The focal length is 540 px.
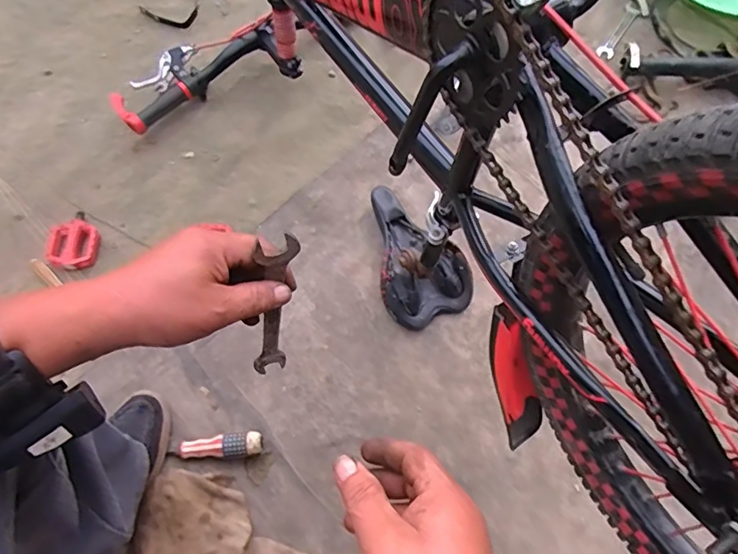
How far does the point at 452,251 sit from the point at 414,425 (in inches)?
10.25

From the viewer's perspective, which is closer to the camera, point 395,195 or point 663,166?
point 663,166

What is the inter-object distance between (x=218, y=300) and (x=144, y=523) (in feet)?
1.559

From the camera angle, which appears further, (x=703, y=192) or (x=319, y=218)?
(x=319, y=218)

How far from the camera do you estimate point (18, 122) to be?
0.936 metres

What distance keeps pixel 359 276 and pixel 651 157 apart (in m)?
0.556

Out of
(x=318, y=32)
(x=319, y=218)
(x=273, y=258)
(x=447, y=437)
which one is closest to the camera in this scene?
(x=273, y=258)

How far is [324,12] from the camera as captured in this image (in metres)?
0.669

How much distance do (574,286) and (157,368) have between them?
23.55 inches

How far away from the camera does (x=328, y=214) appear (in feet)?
2.839

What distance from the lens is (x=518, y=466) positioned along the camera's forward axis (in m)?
0.771

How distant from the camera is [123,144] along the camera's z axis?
90.7 cm

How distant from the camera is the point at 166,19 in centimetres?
97.4

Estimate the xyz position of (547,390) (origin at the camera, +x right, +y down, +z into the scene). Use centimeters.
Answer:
(18.2, 11.6, 55.8)

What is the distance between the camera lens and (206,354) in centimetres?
78.3

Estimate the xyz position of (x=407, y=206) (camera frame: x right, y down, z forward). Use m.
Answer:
(0.064, -0.117, 0.896)

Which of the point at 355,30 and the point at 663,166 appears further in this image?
the point at 355,30

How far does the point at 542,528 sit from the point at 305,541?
1.042ft

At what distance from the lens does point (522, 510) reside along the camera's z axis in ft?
2.399

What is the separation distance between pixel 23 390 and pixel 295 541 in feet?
1.635

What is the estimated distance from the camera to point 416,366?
794mm

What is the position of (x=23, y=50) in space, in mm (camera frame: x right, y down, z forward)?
(-632, -413, 954)

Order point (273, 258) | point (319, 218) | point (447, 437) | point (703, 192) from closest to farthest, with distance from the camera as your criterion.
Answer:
1. point (703, 192)
2. point (273, 258)
3. point (447, 437)
4. point (319, 218)
